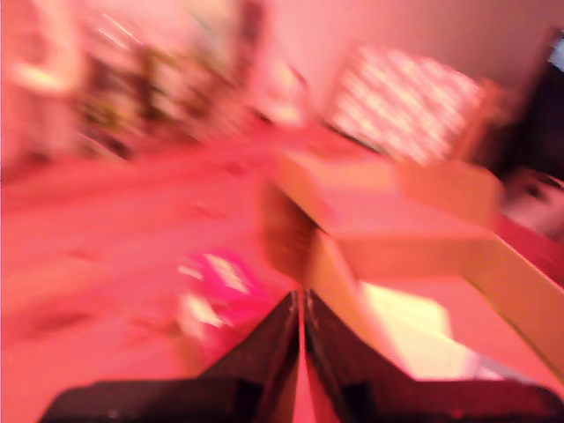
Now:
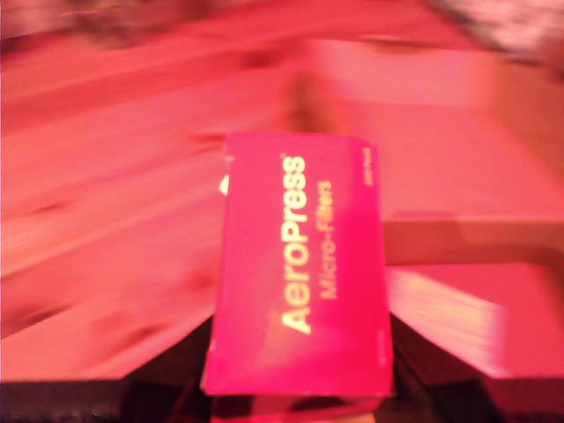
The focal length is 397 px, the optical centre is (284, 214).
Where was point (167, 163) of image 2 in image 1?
[171, 227]
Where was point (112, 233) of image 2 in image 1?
[132, 270]
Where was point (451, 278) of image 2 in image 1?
[402, 289]
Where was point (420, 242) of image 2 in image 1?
[373, 258]
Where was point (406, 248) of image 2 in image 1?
[364, 263]
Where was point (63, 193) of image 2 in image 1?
[88, 246]
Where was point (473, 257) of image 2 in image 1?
[414, 274]
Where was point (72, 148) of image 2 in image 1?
[93, 219]
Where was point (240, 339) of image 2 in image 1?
moved
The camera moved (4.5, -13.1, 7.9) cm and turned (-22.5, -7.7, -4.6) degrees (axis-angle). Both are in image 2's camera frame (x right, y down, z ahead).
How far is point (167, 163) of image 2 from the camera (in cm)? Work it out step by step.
Same point in image 1: (171, 227)
Lens distortion: small
Corrected for the turn = (171, 227) rotated by (22.5, 7.7, 4.6) degrees = (227, 59)
Disparity in y = 59 − 163 = -104 px
Pixels from centre = 59 − 214 = -155 px
Depth = (focal length × move down − pixels from centre × move ahead) ÷ disparity = (397 × (-13.1) − (-155) × 7.9) ÷ (-104) = (-5200.7 − (-1224.5)) ÷ (-104) = -3976.2 ÷ (-104) = 38.2 cm
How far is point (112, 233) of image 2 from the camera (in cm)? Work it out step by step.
Same point in image 1: (132, 270)
Lens distortion: small
Corrected for the turn = (132, 270) rotated by (22.5, 7.7, 4.6) degrees = (190, 102)
Disparity in y = 102 − 233 = -131 px
Pixels from centre = 102 − 214 = -112 px
Depth = (focal length × move down − pixels from centre × move ahead) ÷ disparity = (397 × (-13.1) − (-112) × 7.9) ÷ (-131) = (-5200.7 − (-884.8)) ÷ (-131) = -4315.9 ÷ (-131) = 32.9 cm
